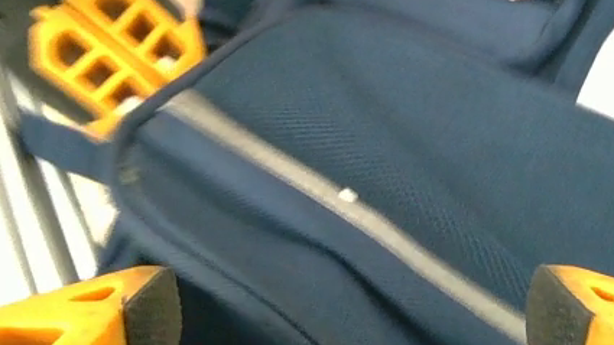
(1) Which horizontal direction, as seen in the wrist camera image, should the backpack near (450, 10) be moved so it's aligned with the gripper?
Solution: Left.
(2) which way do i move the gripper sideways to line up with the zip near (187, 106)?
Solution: Left.
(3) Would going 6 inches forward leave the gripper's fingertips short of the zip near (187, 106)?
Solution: No.
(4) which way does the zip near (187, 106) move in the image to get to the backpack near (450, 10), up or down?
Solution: Up.
